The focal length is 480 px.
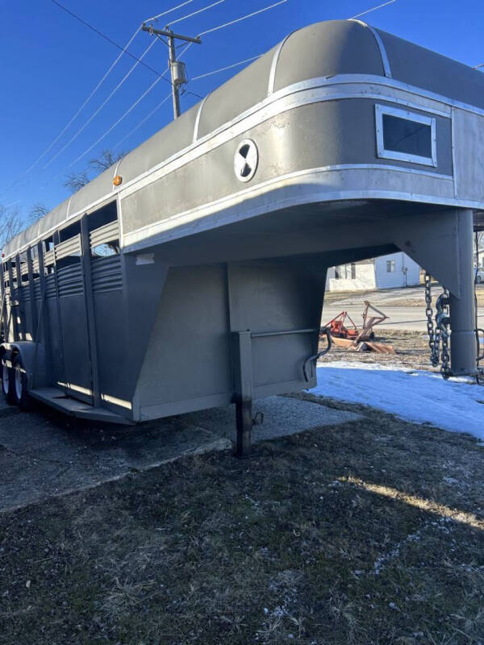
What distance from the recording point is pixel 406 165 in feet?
8.26

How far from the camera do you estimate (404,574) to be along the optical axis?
9.18ft

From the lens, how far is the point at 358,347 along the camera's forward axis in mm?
11328

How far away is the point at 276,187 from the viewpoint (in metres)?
2.61

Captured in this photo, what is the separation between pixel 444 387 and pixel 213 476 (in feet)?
14.2

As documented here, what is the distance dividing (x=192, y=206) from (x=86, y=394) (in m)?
2.57

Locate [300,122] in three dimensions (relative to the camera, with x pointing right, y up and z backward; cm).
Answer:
(30, 103, -249)

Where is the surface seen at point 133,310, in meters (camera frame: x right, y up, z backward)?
(-0.91, 0.10, -4.07)

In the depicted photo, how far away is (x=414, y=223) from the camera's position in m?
2.85

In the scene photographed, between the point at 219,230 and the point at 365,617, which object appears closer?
the point at 365,617

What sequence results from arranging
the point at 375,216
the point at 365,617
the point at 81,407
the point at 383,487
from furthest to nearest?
the point at 81,407 → the point at 383,487 → the point at 375,216 → the point at 365,617

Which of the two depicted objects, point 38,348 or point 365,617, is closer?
point 365,617

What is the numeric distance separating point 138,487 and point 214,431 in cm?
165

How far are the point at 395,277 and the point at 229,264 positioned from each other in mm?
36119

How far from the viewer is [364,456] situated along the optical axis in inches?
183

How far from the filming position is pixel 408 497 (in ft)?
12.4

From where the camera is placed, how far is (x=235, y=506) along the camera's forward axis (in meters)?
3.70

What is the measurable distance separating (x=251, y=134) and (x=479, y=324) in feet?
43.0

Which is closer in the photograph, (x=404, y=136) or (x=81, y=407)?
(x=404, y=136)

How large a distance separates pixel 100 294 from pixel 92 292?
0.69 ft

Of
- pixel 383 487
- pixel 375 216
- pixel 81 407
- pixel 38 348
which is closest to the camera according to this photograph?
pixel 375 216

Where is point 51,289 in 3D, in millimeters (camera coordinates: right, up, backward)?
(-2283, 401, -5785)

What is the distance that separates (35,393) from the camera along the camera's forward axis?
5.86 m
